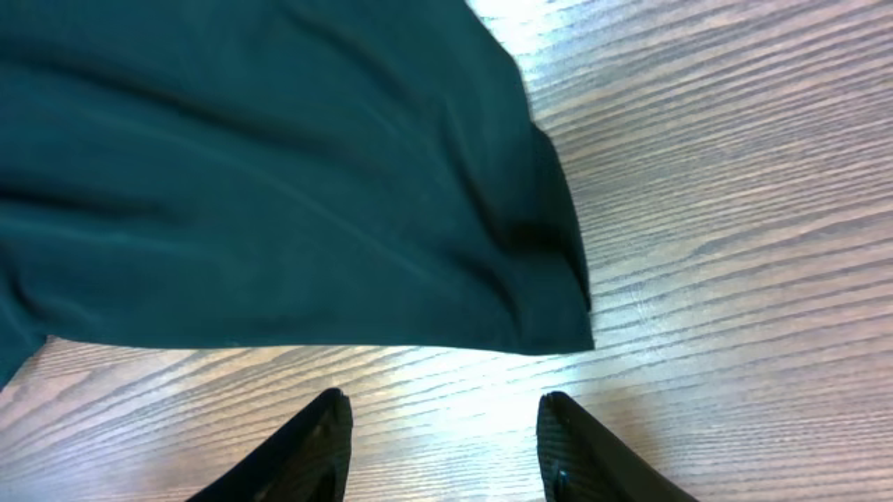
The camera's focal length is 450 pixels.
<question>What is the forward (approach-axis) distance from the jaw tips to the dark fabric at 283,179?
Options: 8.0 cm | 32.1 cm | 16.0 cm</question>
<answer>16.0 cm</answer>
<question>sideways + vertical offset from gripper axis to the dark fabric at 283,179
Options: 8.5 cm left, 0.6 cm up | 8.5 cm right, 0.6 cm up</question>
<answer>8.5 cm left, 0.6 cm up</answer>
